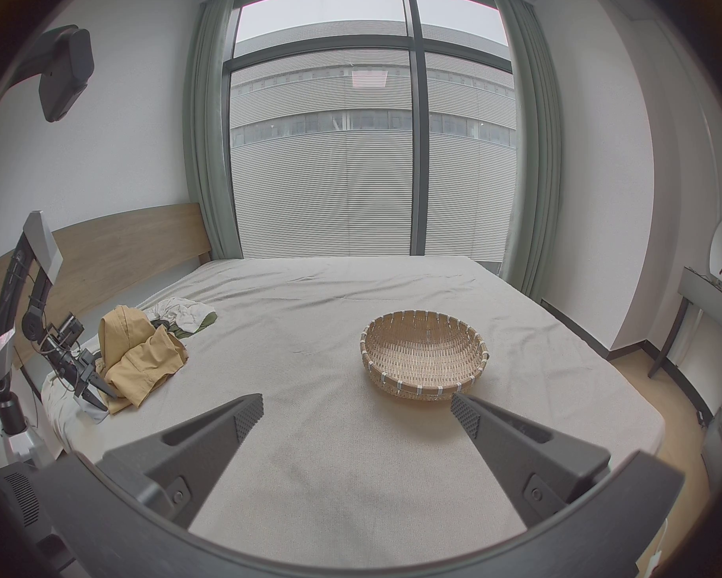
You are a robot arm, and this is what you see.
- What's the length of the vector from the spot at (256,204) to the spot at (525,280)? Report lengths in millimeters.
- 2104 millimeters
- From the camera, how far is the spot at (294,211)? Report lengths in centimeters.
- 139.9 centimeters
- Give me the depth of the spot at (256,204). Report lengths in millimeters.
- 1375 millimeters
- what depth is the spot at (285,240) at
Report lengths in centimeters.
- 147.4 centimeters
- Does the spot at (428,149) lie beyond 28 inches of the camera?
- yes
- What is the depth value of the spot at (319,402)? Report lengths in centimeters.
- 35.8 centimeters
